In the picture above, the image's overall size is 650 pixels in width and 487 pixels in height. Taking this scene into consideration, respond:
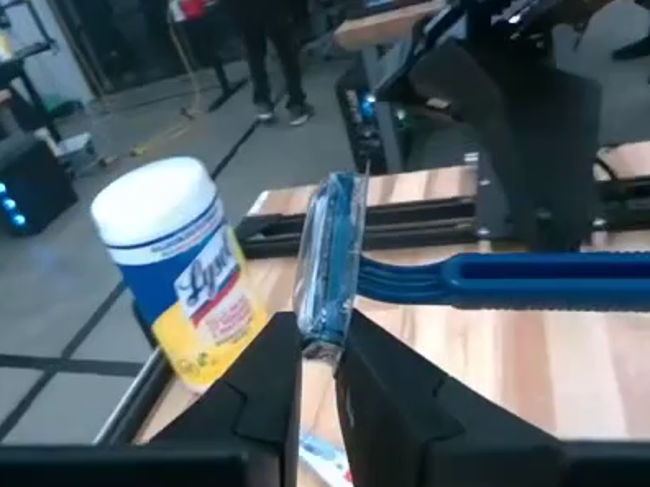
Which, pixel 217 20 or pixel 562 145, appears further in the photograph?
pixel 217 20

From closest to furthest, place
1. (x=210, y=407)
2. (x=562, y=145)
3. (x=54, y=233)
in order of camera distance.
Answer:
(x=210, y=407), (x=562, y=145), (x=54, y=233)

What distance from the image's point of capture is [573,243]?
0.527 feet

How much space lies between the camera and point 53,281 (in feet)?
9.194

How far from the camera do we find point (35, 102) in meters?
4.221

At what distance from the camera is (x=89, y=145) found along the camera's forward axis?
4364mm

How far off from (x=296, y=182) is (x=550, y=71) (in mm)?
2811

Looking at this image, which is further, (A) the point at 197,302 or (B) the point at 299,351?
(A) the point at 197,302

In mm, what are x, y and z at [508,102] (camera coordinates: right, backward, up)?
(57, -171, 44)

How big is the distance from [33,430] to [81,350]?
413mm

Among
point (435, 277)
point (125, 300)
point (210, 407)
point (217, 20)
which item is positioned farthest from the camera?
point (217, 20)

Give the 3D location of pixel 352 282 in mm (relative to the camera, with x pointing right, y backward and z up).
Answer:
(5, -104, -8)

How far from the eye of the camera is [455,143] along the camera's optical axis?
95.07 inches

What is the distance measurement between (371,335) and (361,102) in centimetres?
251.6

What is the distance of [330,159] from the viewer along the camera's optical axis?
3.094 metres

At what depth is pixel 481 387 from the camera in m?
0.449

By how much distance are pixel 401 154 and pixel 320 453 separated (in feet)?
6.258

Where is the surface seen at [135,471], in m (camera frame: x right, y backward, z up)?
(-0.013, -0.034, -0.015)

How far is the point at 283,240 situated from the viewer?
2.306 feet

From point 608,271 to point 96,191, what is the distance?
4114 mm

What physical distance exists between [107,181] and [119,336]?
206.7 centimetres

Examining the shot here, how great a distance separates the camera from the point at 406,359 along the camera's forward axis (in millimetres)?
82

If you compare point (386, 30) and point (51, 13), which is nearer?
point (386, 30)
